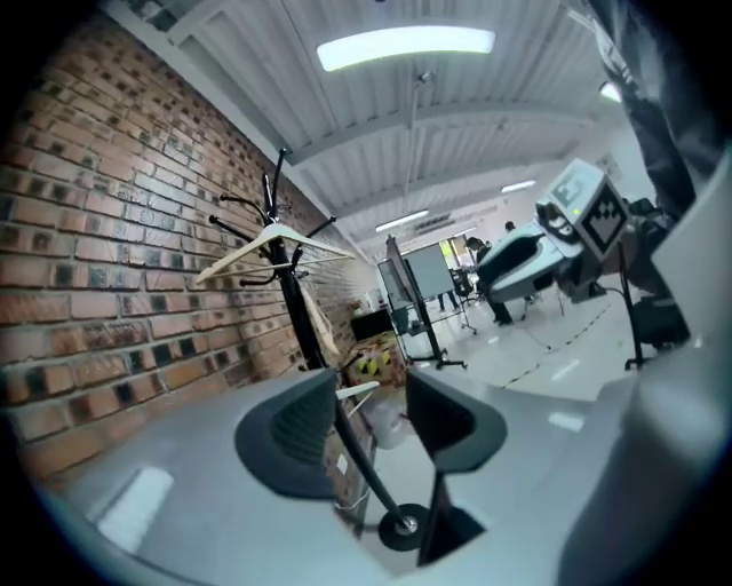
I need to know which is nearer the camera, the surface at (336,198) or the surface at (459,200). Answer in a sentence. Of the surface at (459,200) and the surface at (336,198), the one nearer the lens is the surface at (336,198).
How far away from the viewer does the surface at (428,355) sit? Answer in a sentence. The surface at (428,355) is at a depth of 2.38m.
Report the point-to-point distance between the surface at (336,198) and the surface at (460,204). Answer in a sentence. The 3D distance between the surface at (336,198) and the surface at (460,204) comes to 2.85m.
in the picture how much farther away the surface at (460,204) is than the surface at (359,149)
Answer in a sentence. Along the viewing axis, the surface at (460,204) lies beyond the surface at (359,149) by 1.81m.
Is the surface at (288,275) more distant from the camera than 0.24m? yes
What's the range from the camera to the surface at (353,298)? Answer in a sentence. By my estimate, the surface at (353,298) is 2.20m from the camera.
